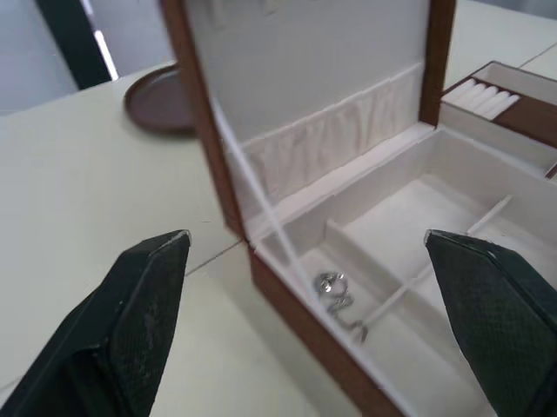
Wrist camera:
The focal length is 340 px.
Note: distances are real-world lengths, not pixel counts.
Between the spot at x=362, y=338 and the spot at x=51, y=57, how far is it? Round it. ~0.79 m
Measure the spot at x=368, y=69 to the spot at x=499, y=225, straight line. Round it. ~0.18 m
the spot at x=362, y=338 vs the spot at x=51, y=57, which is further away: the spot at x=51, y=57
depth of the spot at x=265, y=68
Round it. ~0.21 m
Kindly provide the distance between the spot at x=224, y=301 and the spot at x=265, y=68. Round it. ~0.18 m
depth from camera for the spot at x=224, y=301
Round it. ~0.28 m
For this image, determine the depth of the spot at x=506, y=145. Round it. ~0.38 m
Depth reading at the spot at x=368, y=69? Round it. ~0.28 m
